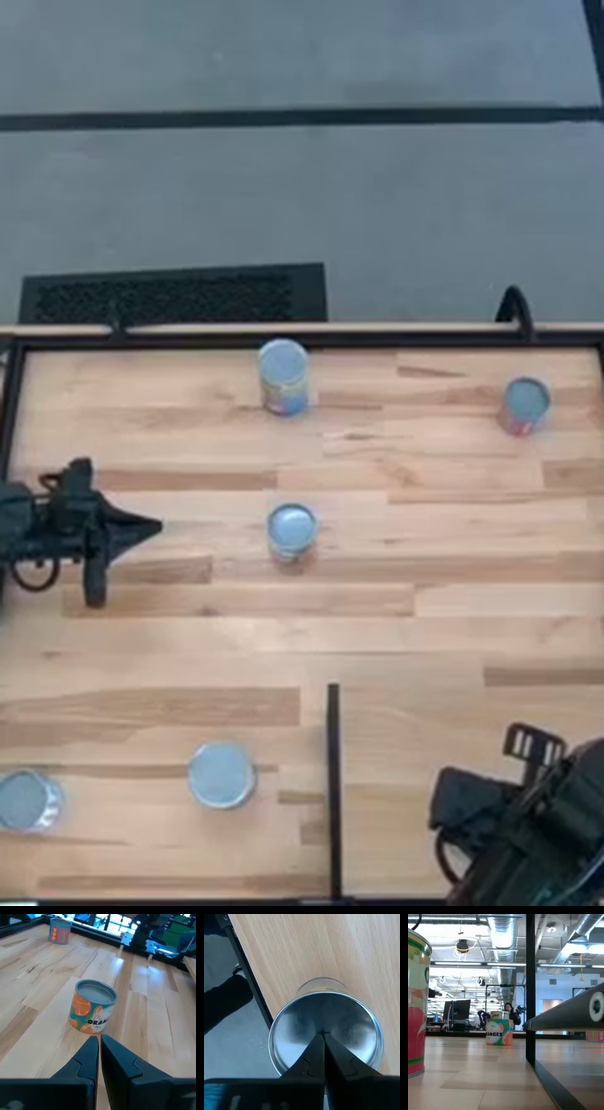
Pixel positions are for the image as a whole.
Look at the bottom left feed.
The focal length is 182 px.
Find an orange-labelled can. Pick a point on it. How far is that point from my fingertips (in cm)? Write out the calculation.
Where the fingertips would meet: at (98, 1042), depth ≈ 11.0 cm
Orange-labelled can: at (92, 1014), depth ≈ 25.3 cm
Forward = object depth - fingertip depth = 25.3 - 11.0 = 14.3 cm
Right of the fingertips ≈ 0.6 cm
Down from the fingertips ≈ -1.5 cm
Total distance = √(forward² + right² + down²) = √(14.3² + 0.6² + (-1.5)²) = 14.4 cm
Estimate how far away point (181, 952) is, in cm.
62.8
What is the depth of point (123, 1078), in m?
0.06
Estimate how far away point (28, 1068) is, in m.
0.21
